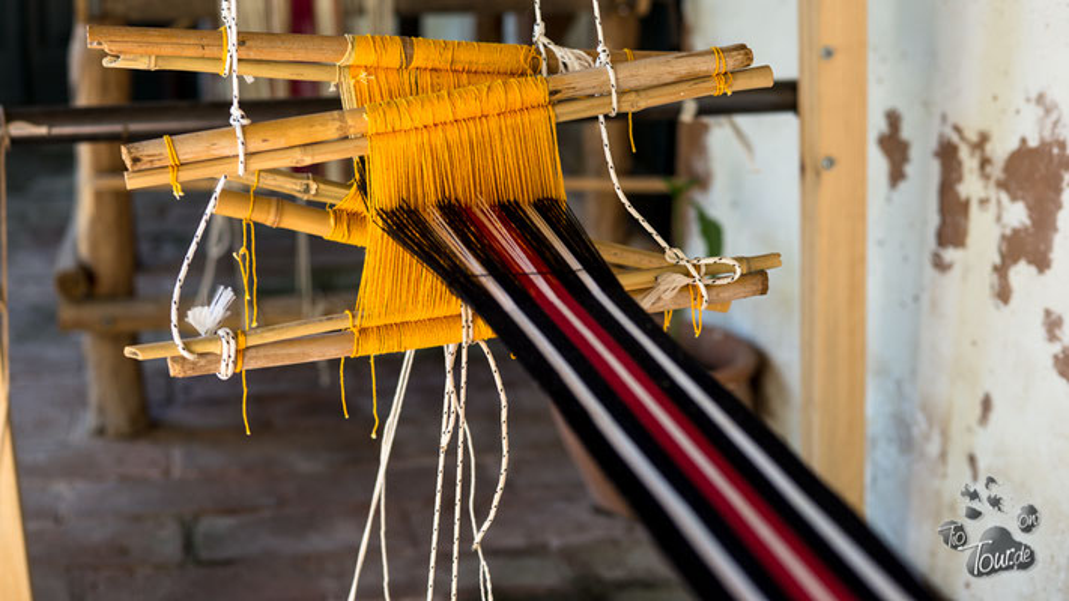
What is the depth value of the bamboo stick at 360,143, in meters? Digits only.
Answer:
1.06
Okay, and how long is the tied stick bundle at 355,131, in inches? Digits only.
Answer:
16
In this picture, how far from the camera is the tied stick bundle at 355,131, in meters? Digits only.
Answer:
1.05
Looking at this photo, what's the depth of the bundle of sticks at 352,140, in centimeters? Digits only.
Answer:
106
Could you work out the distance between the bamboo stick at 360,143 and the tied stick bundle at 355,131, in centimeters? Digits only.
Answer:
1
